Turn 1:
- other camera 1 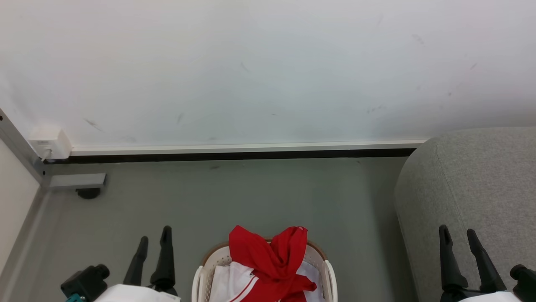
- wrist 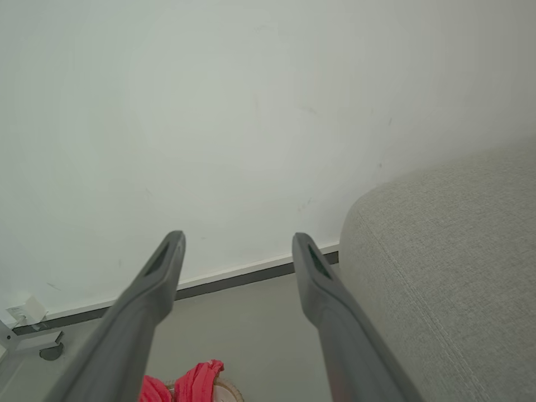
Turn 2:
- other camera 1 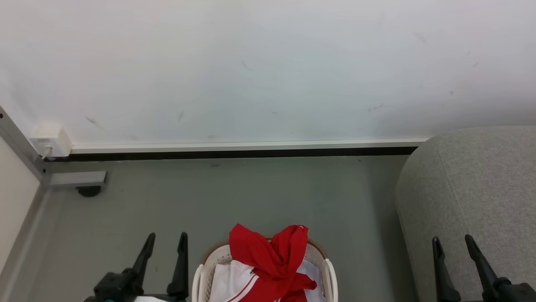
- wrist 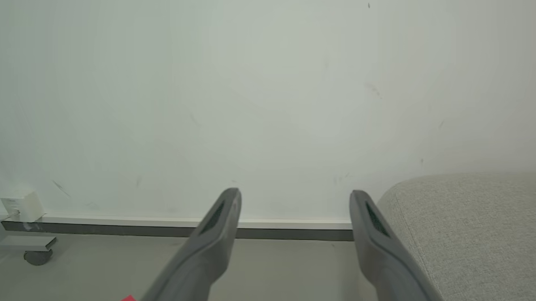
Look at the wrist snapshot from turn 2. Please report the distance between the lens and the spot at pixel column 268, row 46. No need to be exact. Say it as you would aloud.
sixty-two centimetres
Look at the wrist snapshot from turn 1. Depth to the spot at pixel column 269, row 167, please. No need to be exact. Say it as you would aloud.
sixty-seven centimetres
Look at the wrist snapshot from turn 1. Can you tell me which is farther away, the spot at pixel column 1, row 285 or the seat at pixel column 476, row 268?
the spot at pixel column 1, row 285
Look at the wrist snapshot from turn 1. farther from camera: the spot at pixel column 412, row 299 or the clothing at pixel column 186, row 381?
the clothing at pixel column 186, row 381
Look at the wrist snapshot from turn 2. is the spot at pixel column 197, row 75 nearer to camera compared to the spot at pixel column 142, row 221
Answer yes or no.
yes
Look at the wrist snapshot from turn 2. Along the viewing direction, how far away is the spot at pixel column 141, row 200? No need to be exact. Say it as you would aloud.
eighty-five centimetres
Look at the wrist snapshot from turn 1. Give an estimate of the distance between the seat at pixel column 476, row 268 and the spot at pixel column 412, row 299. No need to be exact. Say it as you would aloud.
six centimetres
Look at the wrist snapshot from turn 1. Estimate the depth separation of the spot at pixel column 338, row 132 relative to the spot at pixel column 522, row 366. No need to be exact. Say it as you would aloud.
forty-six centimetres
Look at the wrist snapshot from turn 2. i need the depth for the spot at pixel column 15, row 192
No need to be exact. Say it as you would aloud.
ninety centimetres
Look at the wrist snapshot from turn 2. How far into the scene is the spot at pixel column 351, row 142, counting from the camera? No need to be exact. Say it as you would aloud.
sixty-six centimetres
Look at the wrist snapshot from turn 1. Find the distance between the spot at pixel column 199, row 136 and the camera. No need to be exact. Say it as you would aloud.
sixty-three centimetres
